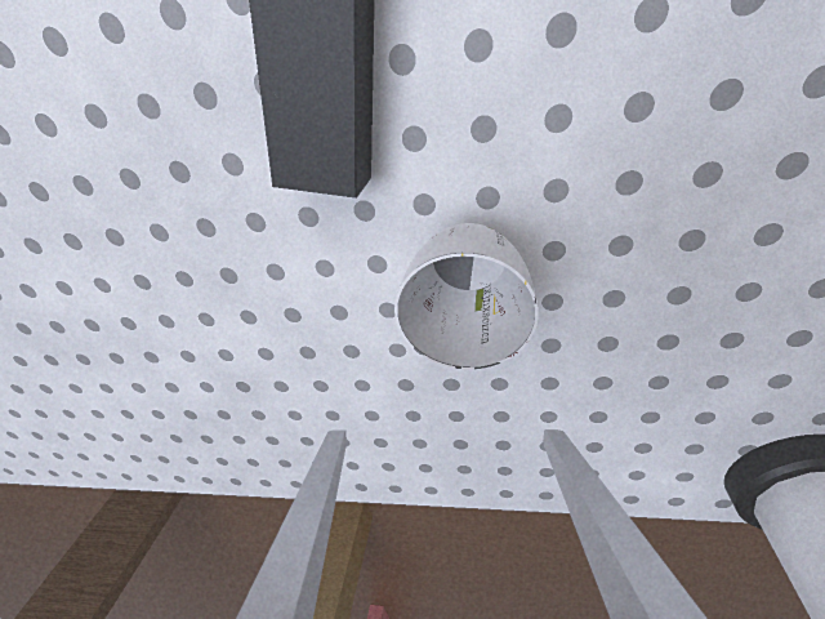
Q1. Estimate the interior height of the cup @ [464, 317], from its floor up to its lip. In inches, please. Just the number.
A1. 2.1

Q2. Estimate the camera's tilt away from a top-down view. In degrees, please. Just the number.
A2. 36

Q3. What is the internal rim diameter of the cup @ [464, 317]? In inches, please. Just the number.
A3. 2.3

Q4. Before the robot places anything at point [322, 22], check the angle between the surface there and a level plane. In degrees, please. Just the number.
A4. 0

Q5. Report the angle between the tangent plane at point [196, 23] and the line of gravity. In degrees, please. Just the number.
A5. 90

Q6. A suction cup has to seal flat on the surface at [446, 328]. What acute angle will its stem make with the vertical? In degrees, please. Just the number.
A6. 81

